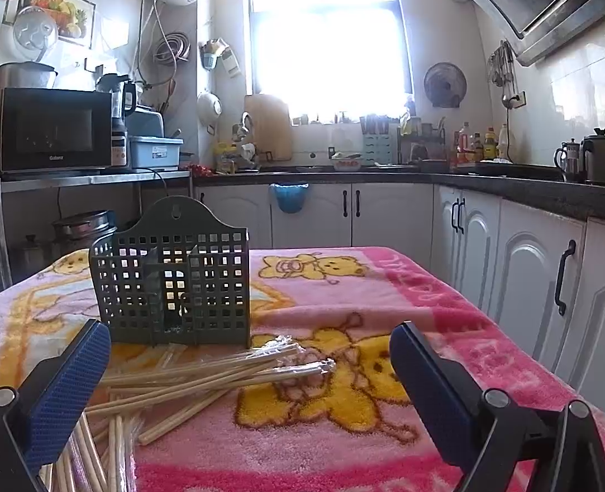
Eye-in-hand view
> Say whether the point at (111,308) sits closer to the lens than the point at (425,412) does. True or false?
false
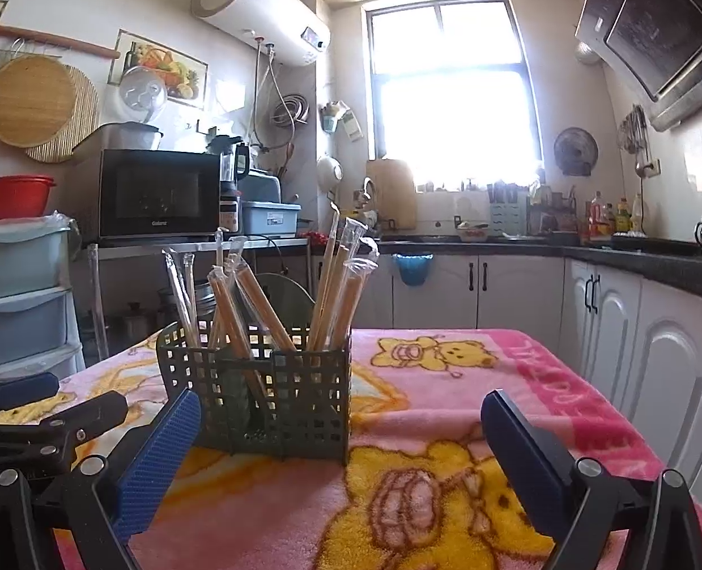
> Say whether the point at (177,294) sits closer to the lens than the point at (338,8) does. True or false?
true
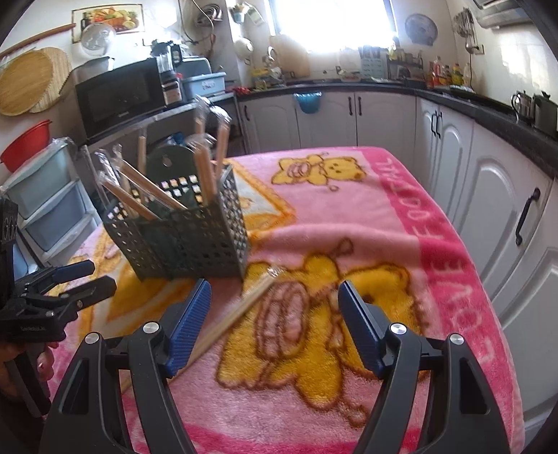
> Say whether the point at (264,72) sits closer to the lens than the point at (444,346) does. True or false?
false
